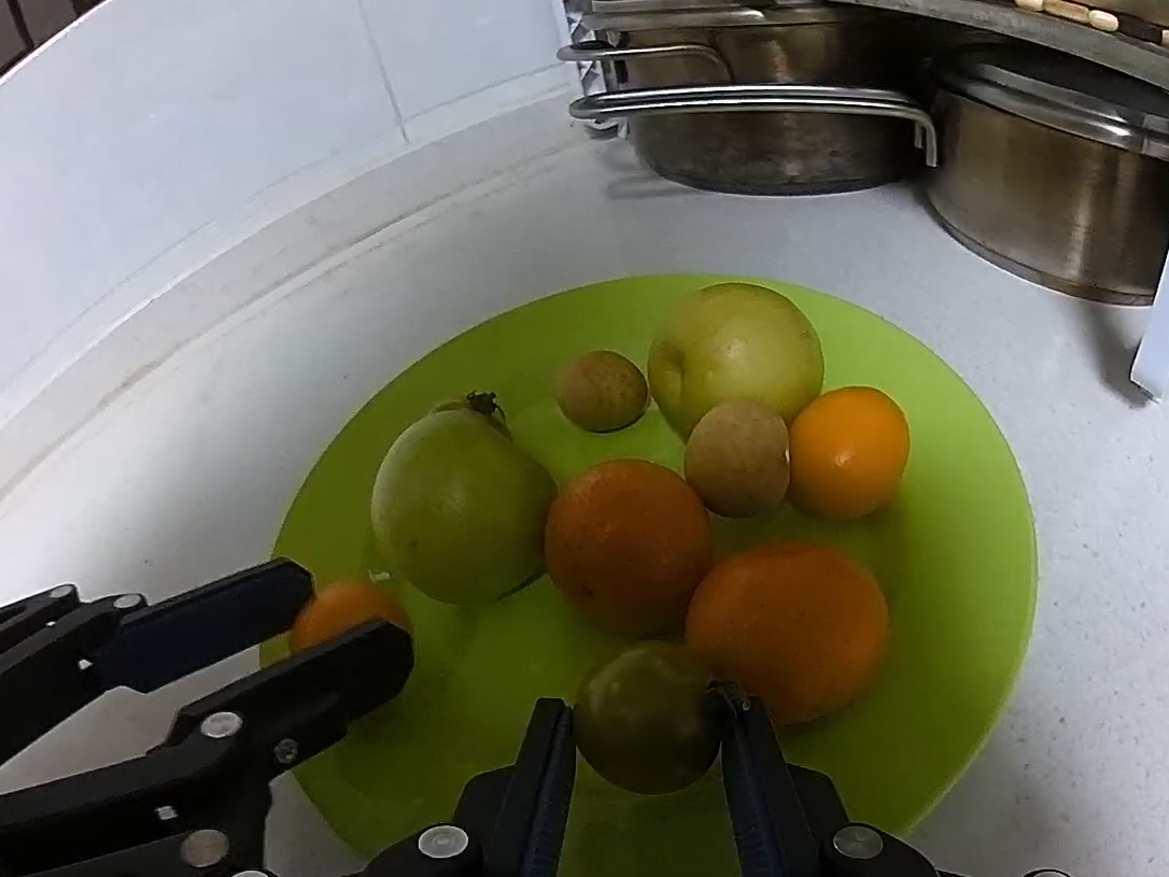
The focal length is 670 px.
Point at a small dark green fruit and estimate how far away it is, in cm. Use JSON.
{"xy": [647, 717], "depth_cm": 10.8}
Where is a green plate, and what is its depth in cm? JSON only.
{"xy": [961, 486], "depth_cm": 16.3}
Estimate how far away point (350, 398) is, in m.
0.265
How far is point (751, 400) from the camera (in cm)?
15.7
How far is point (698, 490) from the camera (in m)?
0.156
